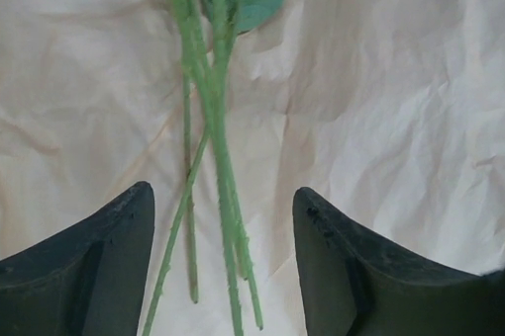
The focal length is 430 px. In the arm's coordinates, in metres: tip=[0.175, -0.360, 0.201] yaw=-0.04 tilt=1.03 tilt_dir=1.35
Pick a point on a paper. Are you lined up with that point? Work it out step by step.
Paper: pixel (440, 79)
Spot straight below the gripper: (156, 194)
Gap right in the picture ≈ 0.184 m
Gap up in the picture ≈ 0.078 m
Picture right, in the arm's axes = (cos(yaw), sin(yaw)) = (cos(-0.04), sin(-0.04)) = (0.999, -0.040)
Picture up, in the arm's axes = (-sin(yaw), cos(yaw)) = (0.040, 0.999)
Move = gap right × picture right + gap up × picture up = 0.184 × (0.999, -0.040) + 0.078 × (0.040, 0.999) = (0.187, 0.071) m
New position = tip + move = (0.175, -0.360) + (0.187, 0.071) = (0.362, -0.289) m
Distance to move = √(0.187² + 0.071²) = 0.200 m
Lined up (within 0.02 m)? 0.200 ≥ 0.02, so no
